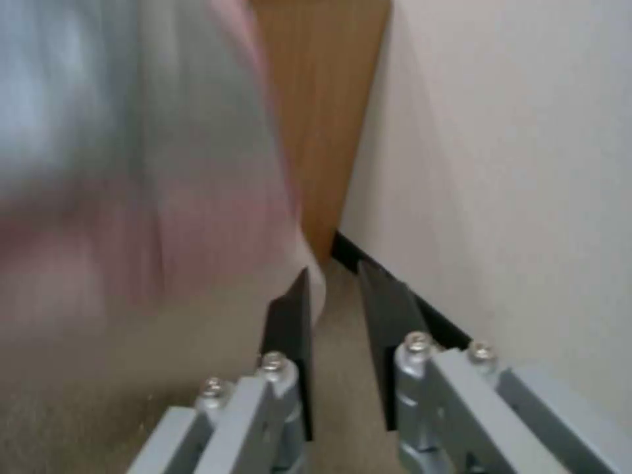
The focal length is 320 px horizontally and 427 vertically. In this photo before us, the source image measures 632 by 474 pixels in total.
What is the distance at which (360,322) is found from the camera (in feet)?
2.156

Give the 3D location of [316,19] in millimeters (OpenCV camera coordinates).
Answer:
(0, -190, 365)

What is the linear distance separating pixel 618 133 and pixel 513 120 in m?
0.119

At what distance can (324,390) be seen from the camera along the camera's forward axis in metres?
0.560

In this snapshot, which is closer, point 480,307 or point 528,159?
point 528,159

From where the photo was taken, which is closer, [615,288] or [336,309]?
[615,288]

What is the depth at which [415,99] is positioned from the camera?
535 mm

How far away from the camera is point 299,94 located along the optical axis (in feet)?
1.296

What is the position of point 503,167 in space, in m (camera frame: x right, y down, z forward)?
(0.292, -0.083, 0.489)

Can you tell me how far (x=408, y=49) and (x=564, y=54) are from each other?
0.210 metres

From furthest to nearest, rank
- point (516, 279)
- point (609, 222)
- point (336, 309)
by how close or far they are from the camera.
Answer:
point (336, 309) → point (516, 279) → point (609, 222)

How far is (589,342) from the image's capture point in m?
0.497

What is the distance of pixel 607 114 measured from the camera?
40.2cm

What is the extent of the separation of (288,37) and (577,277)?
496 mm

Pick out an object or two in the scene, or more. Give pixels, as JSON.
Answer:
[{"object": "bag", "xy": [152, 171]}]

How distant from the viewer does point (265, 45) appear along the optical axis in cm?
31.5

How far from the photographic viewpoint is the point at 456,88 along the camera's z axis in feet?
1.617

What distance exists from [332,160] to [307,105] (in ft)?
0.455
